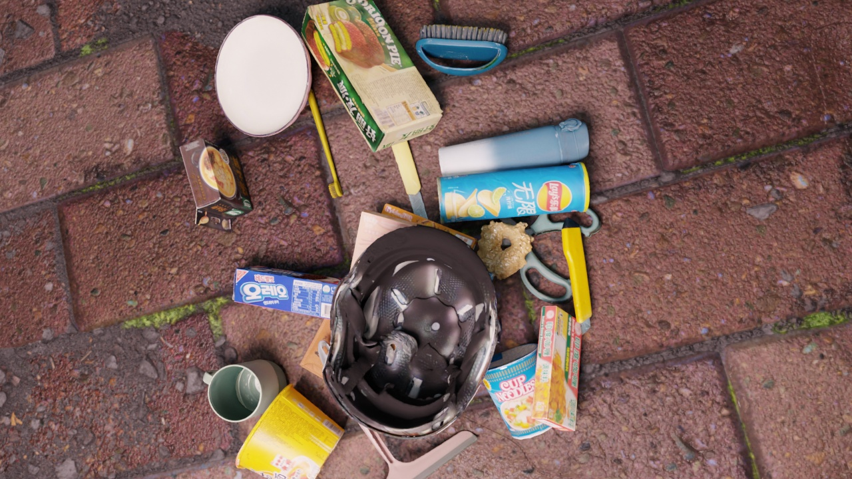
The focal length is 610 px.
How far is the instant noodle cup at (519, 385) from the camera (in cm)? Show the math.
Edge pixels: (507, 349), (523, 439)
Physical size across the line of sight: about 12.9 cm
Apparent size = sqrt((523 - 507)^2 + (439 - 349)^2) = 91 px
Depth = focal length * physical size / apparent size = 610 * 12.9 / 91 = 86.5 cm
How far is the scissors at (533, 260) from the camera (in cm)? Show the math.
Edge pixels: (502, 221), (600, 221)
Physical size across the line of sight: about 14.7 cm
Apparent size = 600 - 502 = 98 px
Depth = focal length * physical size / apparent size = 610 * 14.7 / 98 = 91.5 cm
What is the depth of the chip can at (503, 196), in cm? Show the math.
Edge pixels: (438, 199), (589, 186)
Physical size across the line of sight: about 21.9 cm
Apparent size = sqrt((589 - 438)^2 + (199 - 186)^2) = 152 px
Depth = focal length * physical size / apparent size = 610 * 21.9 / 152 = 87.9 cm
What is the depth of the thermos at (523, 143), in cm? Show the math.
Edge pixels: (439, 167), (588, 136)
Physical size across the line of sight: about 22.7 cm
Apparent size = sqrt((588 - 439)^2 + (167 - 136)^2) = 152 px
Depth = focal length * physical size / apparent size = 610 * 22.7 / 152 = 91.1 cm
